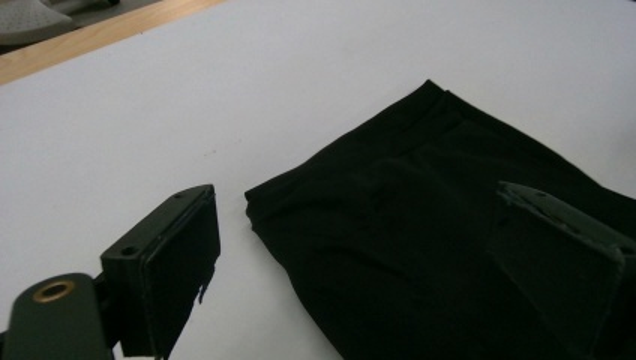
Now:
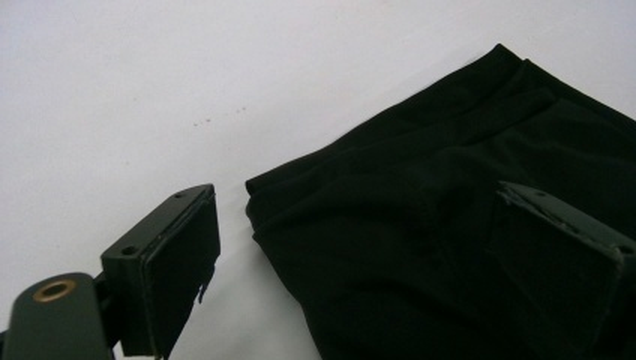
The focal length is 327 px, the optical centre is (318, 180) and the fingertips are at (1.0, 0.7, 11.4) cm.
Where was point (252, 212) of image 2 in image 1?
[250, 212]
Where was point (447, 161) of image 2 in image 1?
[379, 168]
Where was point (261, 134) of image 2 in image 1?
[254, 158]
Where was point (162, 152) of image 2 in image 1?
[182, 176]
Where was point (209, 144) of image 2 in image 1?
[216, 169]
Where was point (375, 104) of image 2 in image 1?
[337, 131]
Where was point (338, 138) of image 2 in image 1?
[309, 158]
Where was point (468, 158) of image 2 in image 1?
[399, 166]
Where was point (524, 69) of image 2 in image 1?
[445, 98]
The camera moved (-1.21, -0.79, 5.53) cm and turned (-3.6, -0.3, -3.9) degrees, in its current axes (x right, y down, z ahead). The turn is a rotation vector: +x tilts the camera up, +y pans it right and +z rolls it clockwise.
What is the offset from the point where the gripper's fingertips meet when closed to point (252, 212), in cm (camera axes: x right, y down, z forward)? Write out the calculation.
In image 1: (250, 212)
Lens distortion: small
With the camera's turn undone = (250, 212) rotated by (3.6, 0.3, 3.9) degrees = (251, 187)
Disparity in y = 187 - 212 = -25 px
Pixels from centre = 187 - 180 = 7 px
Depth = (focal length × move down - pixels from centre × move ahead) / disparity = (327 × (-0.79) - 7 × 5.53) / (-25) = (-258.33 - 38.71) / (-25) = -297.04 / (-25) = 11.9 cm
Right of the camera = (x - centre x) × depth / focal length = (252 - 318) × 11.9 / 327 = -2.4 cm
Down from the camera = (y - centre y) × depth / focal length = (212 - 180) × 11.9 / 327 = 1.2 cm
From the fingertips = (right, down, depth) - fingertips = (-2.4, 1.2, 11.9) - (1.0, 0.7, 11.4) = (-3.4, 0.5, 0.5) cm
Between the fingers? maybe
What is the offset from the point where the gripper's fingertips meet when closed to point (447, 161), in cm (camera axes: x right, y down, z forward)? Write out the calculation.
In image 1: (379, 168)
Lens distortion: small
With the camera's turn undone = (379, 168) rotated by (3.6, 0.3, 3.9) degrees = (382, 152)
Disparity in x = 382 - 447 = -65 px
Pixels from centre = 382 - 318 = 64 px
Depth = (focal length × move right - pixels from centre × move ahead) / disparity = (327 × (-1.21) - 64 × 5.53) / (-65) = (-395.67 - 353.92) / (-65) = -749.59 / (-65) = 11.5 cm
Right of the camera = (x - centre x) × depth / focal length = (447 - 318) × 11.5 / 327 = 4.5 cm
Down from the camera = (y - centre y) × depth / focal length = (161 - 180) × 11.5 / 327 = -0.7 cm
From the fingertips = (right, down, depth) - fingertips = (4.5, -0.7, 11.5) - (1.0, 0.7, 11.4) = (3.5, -1.4, 0.1) cm
Between the fingers? maybe
